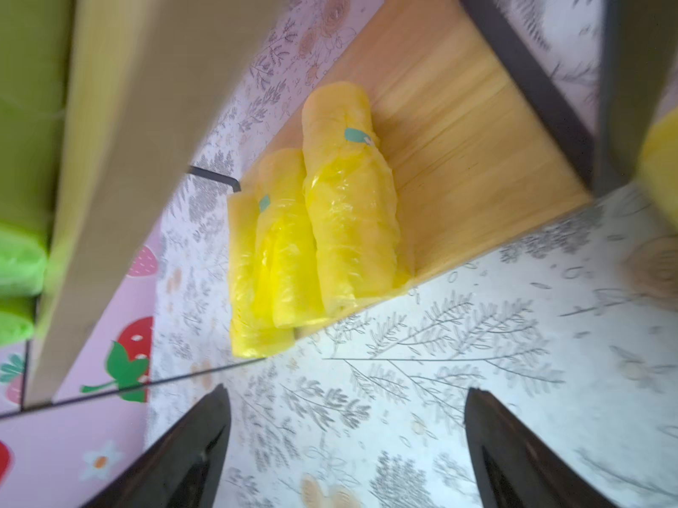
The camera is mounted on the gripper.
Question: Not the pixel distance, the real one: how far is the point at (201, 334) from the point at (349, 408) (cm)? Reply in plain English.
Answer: The distance from the point at (201, 334) to the point at (349, 408) is 28.6 cm.

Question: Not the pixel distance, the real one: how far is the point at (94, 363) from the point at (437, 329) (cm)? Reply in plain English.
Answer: The distance from the point at (94, 363) to the point at (437, 329) is 66.1 cm.

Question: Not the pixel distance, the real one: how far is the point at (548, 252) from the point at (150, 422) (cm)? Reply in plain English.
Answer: The distance from the point at (548, 252) to the point at (150, 422) is 67.3 cm.

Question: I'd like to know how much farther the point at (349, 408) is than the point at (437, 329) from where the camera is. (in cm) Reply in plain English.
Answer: The range offset of the point at (349, 408) beyond the point at (437, 329) is 4.4 cm.

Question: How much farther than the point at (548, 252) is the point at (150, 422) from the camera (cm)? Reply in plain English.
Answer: The depth of the point at (150, 422) exceeds that of the point at (548, 252) by 39.2 cm.

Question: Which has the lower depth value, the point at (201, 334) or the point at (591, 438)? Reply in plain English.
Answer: Of the two, the point at (201, 334) and the point at (591, 438), the one nearest the camera is the point at (591, 438).

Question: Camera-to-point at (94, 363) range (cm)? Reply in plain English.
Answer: The depth of the point at (94, 363) is 55.3 cm.

